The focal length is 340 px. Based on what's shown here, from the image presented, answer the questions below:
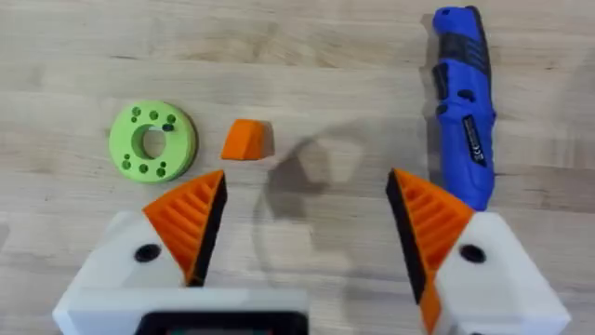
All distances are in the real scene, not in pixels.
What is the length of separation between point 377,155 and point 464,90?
10.4 cm

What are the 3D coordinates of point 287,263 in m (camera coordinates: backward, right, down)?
(-0.374, -0.015, 0.111)

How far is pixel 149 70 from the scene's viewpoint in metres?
0.378

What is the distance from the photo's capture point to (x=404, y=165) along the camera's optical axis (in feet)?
1.197

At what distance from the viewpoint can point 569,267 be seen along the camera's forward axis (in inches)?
14.07

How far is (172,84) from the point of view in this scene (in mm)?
377

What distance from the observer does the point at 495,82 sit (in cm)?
35.8

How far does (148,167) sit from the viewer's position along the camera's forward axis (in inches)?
14.48

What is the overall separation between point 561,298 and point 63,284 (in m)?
0.547

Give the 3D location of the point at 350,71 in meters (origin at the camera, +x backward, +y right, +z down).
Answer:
(-0.366, 0.053, -0.098)

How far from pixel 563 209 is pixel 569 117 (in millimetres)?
97

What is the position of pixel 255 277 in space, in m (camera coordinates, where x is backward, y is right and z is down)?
(-0.376, -0.051, 0.127)

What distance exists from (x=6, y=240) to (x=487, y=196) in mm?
523

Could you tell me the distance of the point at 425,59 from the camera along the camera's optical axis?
362 millimetres

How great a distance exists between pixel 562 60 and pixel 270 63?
12.11 inches

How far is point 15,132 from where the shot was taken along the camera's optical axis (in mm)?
388

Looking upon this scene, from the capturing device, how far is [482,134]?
0.319 metres

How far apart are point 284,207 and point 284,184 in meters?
0.025
